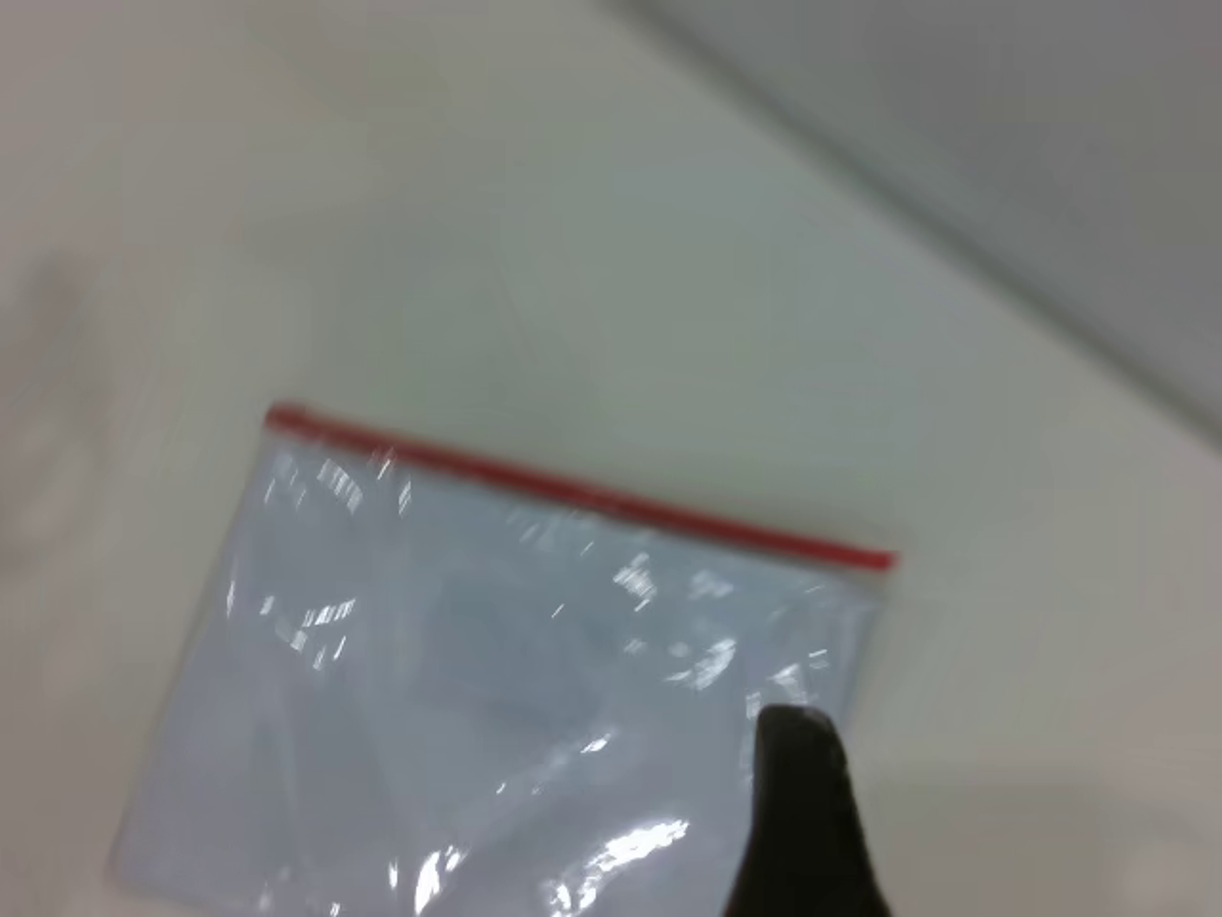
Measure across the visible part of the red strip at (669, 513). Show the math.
True size ~ 32.3 cm
Edges: (268, 414), (891, 569)
Size in pixels = sqrt((891 - 268)**2 + (569 - 414)**2) = 642 px
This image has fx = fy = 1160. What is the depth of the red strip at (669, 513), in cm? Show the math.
Distance = focal length * true size / size in pixels = 1160 * 32.3 / 642 = 58.4 cm
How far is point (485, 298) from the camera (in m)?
0.605
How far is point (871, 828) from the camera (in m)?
0.512
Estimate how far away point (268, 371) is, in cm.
61.4
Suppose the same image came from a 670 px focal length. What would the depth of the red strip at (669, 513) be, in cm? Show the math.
Distance = focal length * true size / size in pixels = 670 * 32.3 / 642 = 33.7 cm
